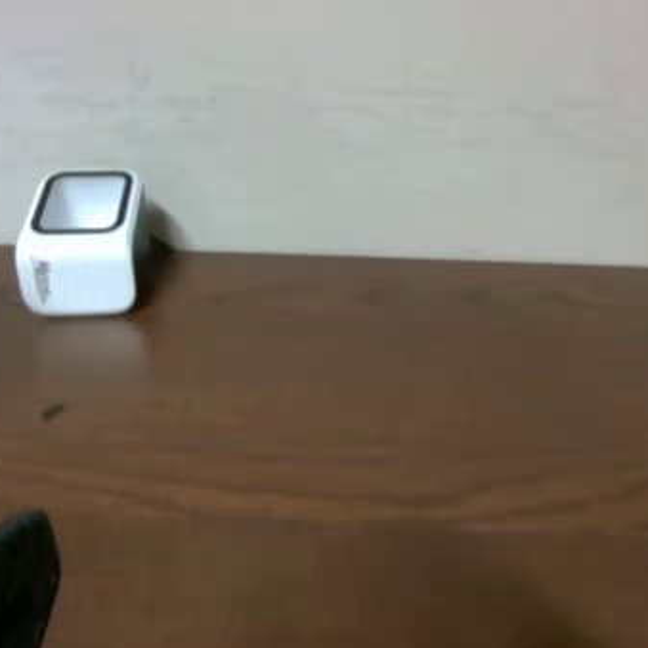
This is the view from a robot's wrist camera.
Query: Teleop check — nudging the hand 69 centimetres forward, would it still be short of the white barcode scanner? Write 1 for yes and 0 for no.
Result: 0
Query: How far left/right must the TCP travel to sit in line with the white barcode scanner (centimetres)? Tell me briefly.
Result: For the white barcode scanner: 21.5 centimetres to the left.
